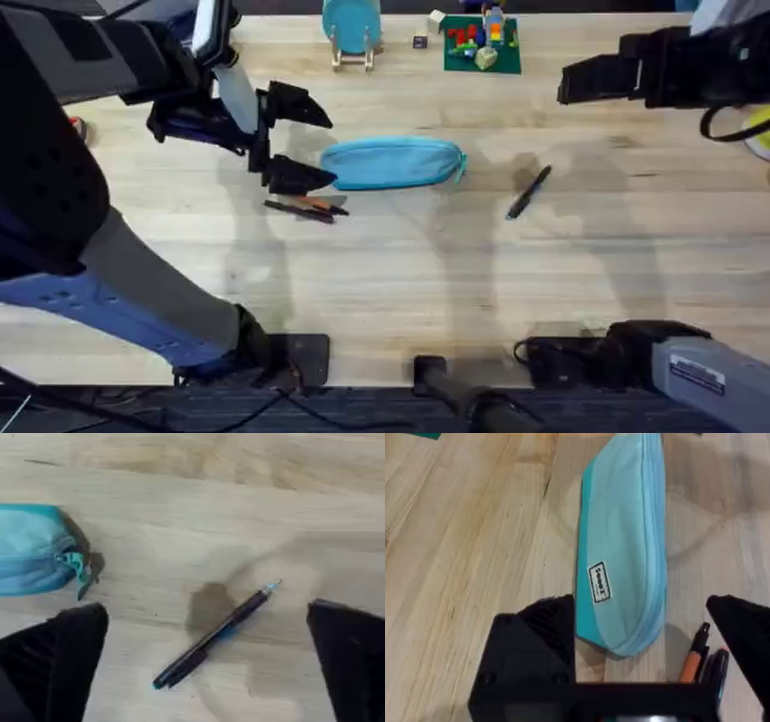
Q: What distance separates the spot at (282, 482) from the camera in centimeters?
A: 38.7 cm
Q: In this picture, how far from the camera is the black pen at pixel (215, 636) in centimeters?
A: 39.0 cm
Q: Find the real distance, not the image one, between the black pen at pixel (215, 636) and the spot at (247, 667). Answer in centimeters.
A: 3.9 cm
